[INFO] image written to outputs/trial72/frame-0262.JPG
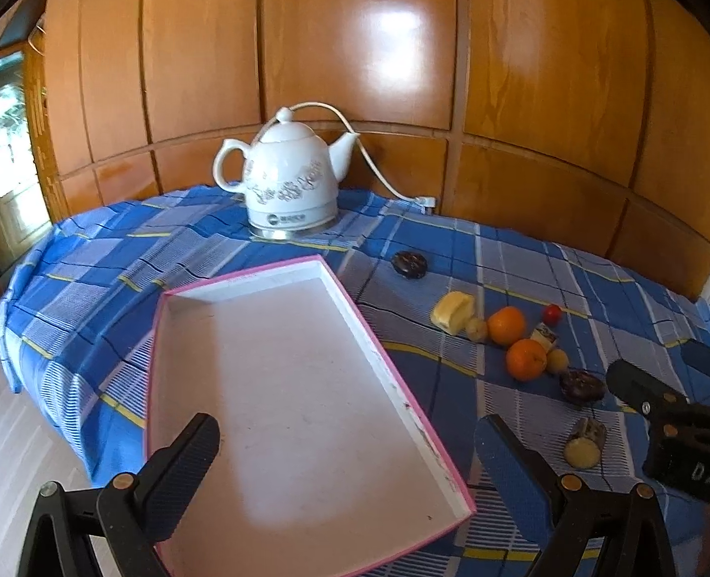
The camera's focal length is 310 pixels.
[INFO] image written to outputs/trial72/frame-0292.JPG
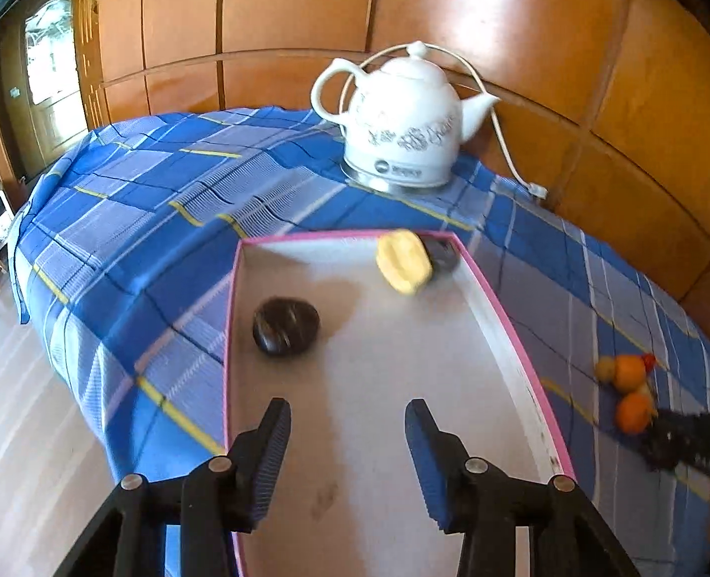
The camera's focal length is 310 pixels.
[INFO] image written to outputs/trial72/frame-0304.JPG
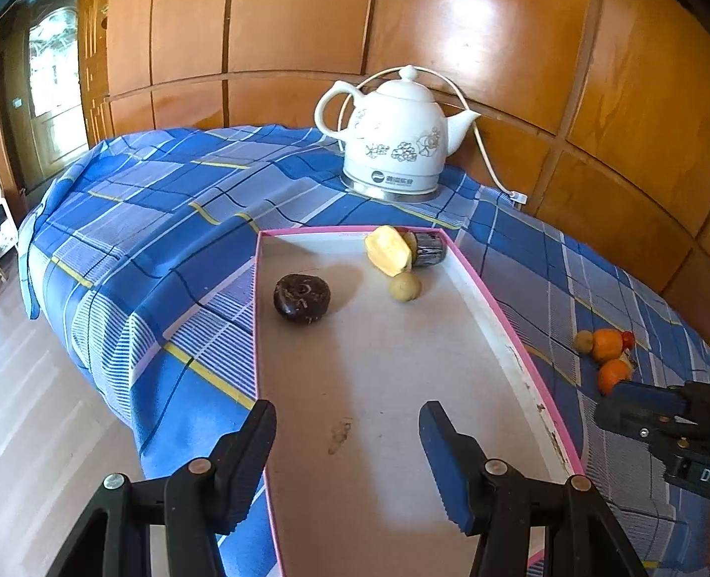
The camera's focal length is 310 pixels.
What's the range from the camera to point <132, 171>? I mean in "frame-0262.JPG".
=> Approx. 71.7 cm
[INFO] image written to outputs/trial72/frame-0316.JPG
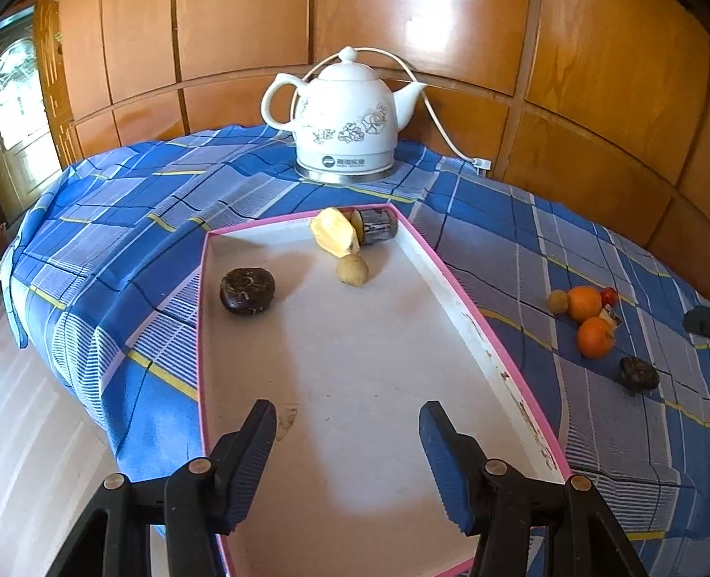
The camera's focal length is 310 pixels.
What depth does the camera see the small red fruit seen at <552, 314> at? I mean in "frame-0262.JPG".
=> Approx. 31.3 cm
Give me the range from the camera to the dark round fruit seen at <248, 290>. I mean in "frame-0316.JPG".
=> Approx. 21.7 cm
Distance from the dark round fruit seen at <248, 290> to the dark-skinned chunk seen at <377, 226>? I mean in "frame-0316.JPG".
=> Approx. 13.4 cm
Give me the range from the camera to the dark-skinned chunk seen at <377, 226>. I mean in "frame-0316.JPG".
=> Approx. 28.3 cm
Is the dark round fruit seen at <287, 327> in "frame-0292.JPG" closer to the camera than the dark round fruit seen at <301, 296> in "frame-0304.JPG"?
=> Yes
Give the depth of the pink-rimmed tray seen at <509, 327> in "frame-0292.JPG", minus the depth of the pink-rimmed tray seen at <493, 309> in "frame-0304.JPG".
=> -3.6 cm
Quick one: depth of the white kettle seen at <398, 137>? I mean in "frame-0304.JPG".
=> Approx. 36.4 cm
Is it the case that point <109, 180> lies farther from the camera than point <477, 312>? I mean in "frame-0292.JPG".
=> Yes
